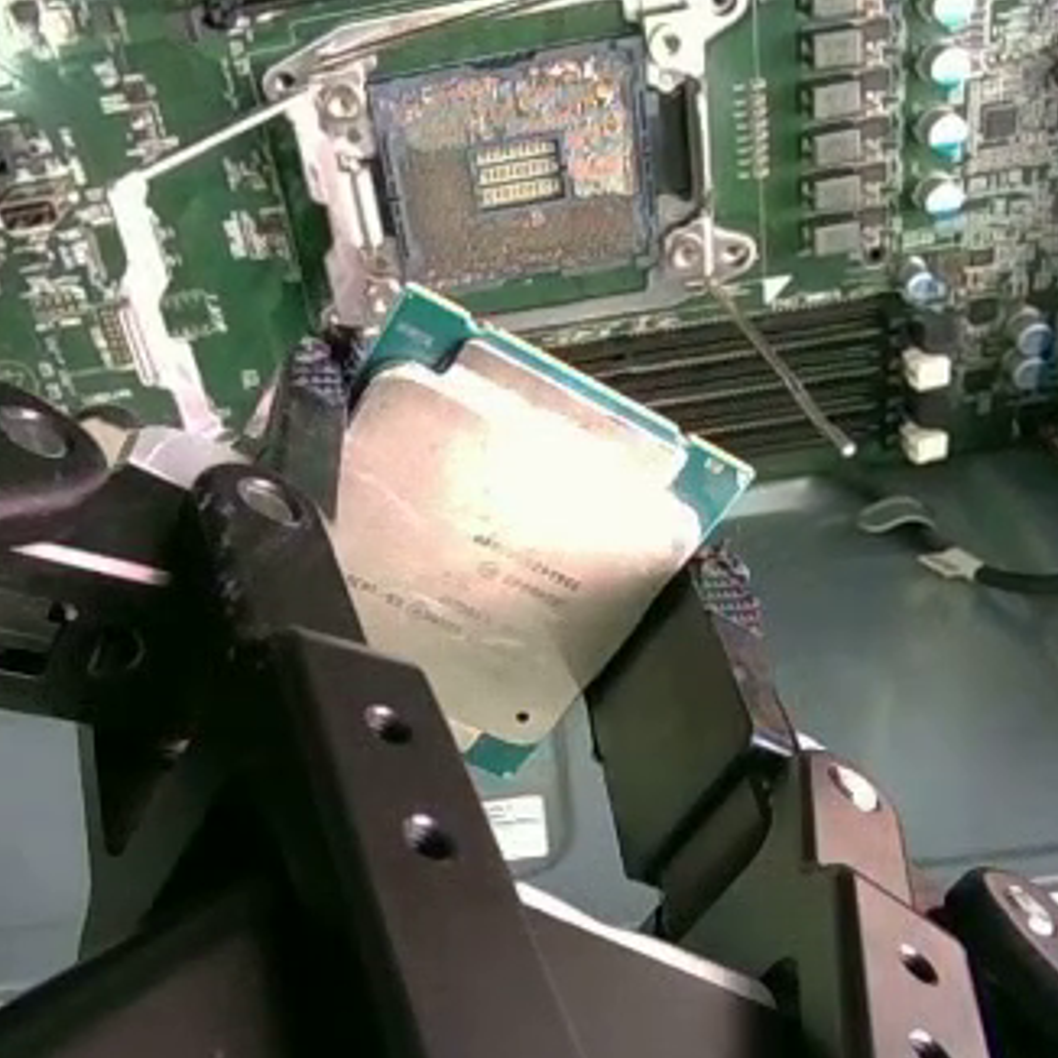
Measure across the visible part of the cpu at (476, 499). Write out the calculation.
Physical span ≈ 4.3 cm
Edge pixels: (349, 393), (631, 628)
Span in the image = sqrt((631 - 349)^2 + (628 - 393)^2) = 367 px
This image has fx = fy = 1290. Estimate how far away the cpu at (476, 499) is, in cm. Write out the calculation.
Distance = focal length * physical span / span in the image = 1290 * 4.3 / 367 = 15.1 cm
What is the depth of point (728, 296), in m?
0.301
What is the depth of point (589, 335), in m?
0.311
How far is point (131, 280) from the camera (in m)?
0.246
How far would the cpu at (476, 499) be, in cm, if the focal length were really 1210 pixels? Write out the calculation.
Distance = focal length * physical span / span in the image = 1210 * 4.3 / 367 = 14.2 cm
